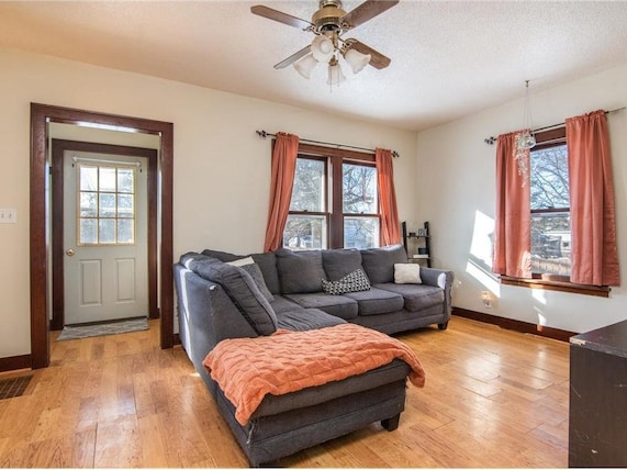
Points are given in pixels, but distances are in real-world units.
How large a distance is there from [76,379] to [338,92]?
11.3ft

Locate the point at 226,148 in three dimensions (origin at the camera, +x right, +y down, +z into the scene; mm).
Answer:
(-919, -912, 3547)

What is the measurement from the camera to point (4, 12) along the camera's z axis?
7.20ft

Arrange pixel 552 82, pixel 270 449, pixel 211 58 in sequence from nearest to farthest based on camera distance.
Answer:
1. pixel 270 449
2. pixel 211 58
3. pixel 552 82

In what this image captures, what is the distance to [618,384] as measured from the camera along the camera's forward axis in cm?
95

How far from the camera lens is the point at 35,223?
2.70 meters

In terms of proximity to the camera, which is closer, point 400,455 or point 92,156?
point 400,455

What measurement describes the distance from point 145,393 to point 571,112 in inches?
178

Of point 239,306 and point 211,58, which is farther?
point 211,58

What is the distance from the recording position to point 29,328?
8.89 feet

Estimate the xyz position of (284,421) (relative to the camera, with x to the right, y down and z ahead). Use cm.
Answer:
(-13, 86, 156)

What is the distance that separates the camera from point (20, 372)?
261 cm

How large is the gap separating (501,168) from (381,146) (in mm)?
1535

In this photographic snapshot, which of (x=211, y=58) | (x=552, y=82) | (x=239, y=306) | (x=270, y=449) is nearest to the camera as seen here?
(x=270, y=449)

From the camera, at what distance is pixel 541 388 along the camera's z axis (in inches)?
95.6

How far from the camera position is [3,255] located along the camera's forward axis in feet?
8.64

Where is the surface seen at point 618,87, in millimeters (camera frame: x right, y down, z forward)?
(2788, -1351, 3120)

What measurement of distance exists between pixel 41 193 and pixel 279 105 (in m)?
2.45

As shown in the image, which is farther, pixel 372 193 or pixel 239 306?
pixel 372 193

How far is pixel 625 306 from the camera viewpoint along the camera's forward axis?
3076 millimetres

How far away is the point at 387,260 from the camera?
4.18 meters

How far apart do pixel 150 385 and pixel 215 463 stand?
3.52ft

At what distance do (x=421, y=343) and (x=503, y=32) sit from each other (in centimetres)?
274
